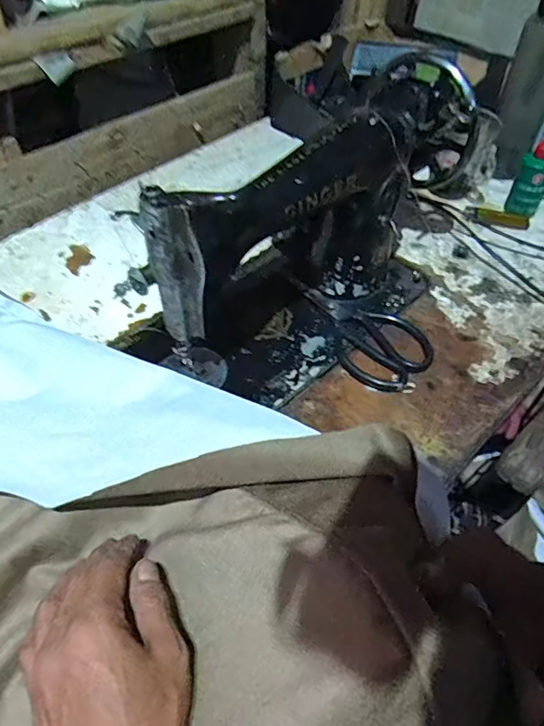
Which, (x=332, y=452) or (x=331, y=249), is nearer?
(x=332, y=452)

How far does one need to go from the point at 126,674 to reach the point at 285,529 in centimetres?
11.0

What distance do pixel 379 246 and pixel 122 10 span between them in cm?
52.2

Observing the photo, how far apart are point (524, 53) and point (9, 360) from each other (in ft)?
2.340

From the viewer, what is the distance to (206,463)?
335 millimetres

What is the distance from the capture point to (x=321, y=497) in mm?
297

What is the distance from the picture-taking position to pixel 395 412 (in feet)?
1.516

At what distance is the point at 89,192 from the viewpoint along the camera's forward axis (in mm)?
795

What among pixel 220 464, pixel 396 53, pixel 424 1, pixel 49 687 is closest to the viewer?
pixel 49 687

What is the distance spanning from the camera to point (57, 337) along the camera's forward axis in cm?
49.8

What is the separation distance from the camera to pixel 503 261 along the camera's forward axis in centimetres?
57.8

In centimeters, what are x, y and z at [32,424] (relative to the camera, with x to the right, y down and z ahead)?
(-21.2, 5.4, 43.9)

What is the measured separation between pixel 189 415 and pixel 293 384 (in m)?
0.121

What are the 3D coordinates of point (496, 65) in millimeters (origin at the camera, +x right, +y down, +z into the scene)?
(342, -453, 752)

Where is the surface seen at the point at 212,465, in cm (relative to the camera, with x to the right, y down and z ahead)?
(-4.0, 6.8, 33.4)

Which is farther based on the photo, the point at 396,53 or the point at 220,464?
the point at 396,53

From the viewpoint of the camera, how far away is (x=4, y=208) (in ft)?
2.383

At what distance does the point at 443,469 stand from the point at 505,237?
331mm

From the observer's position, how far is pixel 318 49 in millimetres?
780

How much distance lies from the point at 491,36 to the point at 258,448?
100.4cm

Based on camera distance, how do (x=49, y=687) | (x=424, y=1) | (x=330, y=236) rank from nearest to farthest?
(x=49, y=687), (x=330, y=236), (x=424, y=1)

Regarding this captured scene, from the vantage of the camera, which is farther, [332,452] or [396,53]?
[396,53]

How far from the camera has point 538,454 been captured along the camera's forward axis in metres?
0.523
